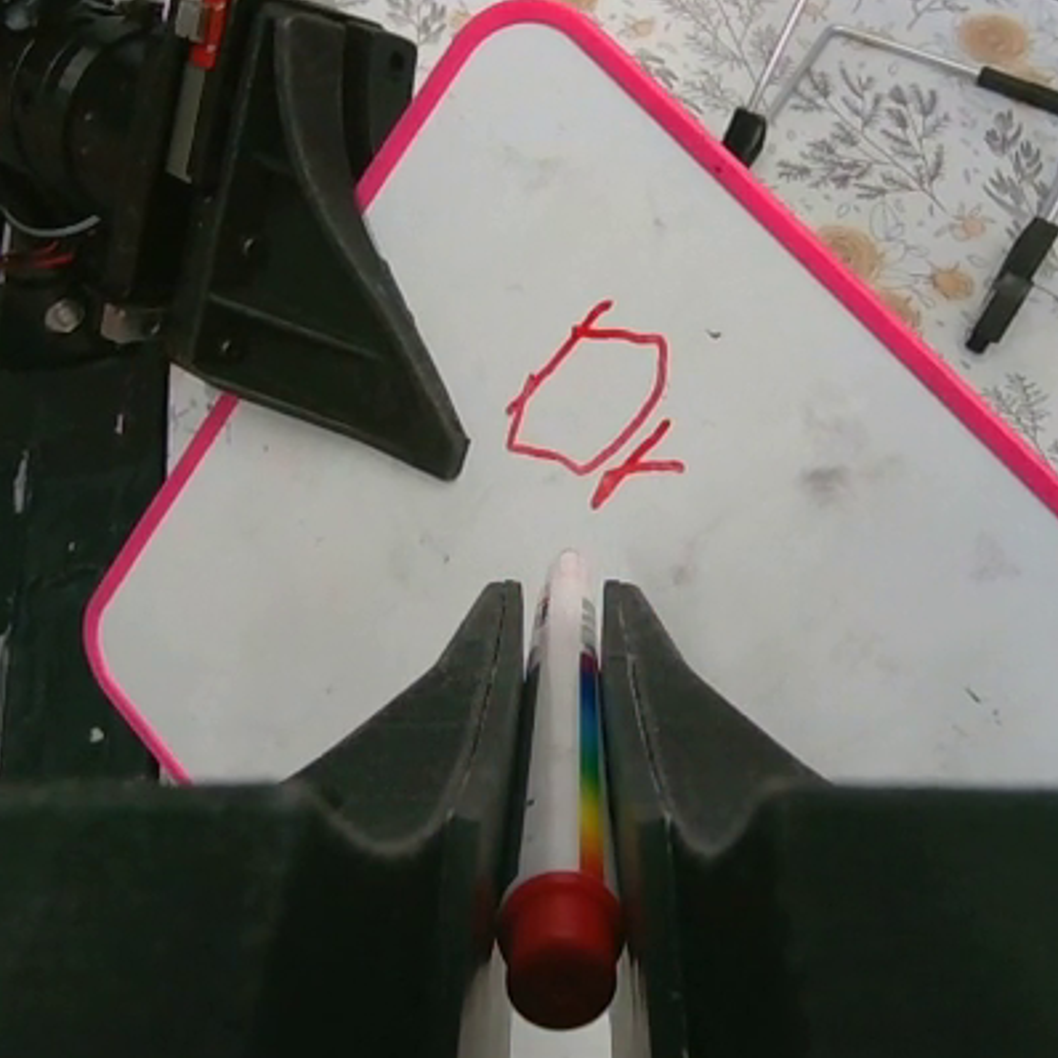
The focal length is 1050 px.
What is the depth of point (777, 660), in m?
0.252
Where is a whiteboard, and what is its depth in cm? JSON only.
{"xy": [857, 554], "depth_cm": 24.3}
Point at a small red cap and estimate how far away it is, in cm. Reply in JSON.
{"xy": [562, 923], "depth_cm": 8.3}
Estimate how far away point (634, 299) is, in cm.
25.2
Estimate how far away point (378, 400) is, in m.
0.276
